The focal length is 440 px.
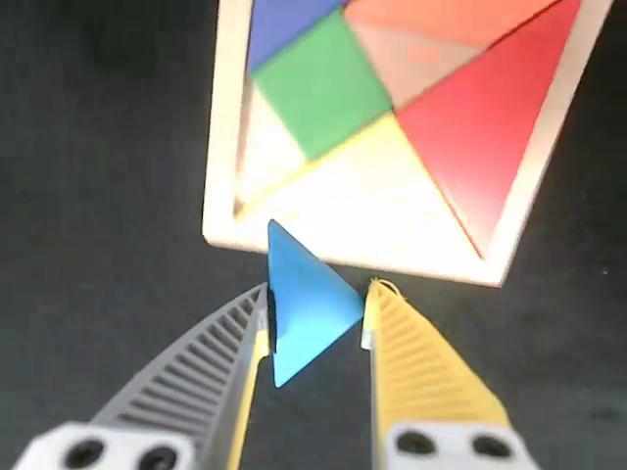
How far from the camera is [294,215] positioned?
177mm

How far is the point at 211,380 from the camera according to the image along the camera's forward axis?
91 mm

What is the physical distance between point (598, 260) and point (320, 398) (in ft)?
0.458

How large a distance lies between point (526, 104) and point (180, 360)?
0.462ft

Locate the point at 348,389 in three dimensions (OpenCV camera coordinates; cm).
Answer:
(2.2, 7.9, 22.0)

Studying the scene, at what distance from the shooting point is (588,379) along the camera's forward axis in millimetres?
215

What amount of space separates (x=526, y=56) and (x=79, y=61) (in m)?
0.154

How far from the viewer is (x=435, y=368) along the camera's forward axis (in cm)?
9.7

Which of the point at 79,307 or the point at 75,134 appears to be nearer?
the point at 75,134

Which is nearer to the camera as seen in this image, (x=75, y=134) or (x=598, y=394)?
(x=75, y=134)

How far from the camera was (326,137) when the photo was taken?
0.165m

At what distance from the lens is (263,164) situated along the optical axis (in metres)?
0.169

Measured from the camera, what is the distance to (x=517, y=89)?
155 millimetres

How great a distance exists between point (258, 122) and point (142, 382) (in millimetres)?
103

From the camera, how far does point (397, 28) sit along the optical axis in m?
0.150

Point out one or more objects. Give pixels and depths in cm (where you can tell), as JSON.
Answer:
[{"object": "tray", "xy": [223, 126], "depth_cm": 16.3}, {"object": "green square", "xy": [324, 82], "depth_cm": 15.7}, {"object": "light blue triangle", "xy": [305, 301]}]

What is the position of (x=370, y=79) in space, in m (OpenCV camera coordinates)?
(0.024, -0.052, 0.157)

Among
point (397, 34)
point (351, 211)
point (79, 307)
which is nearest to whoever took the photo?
point (397, 34)
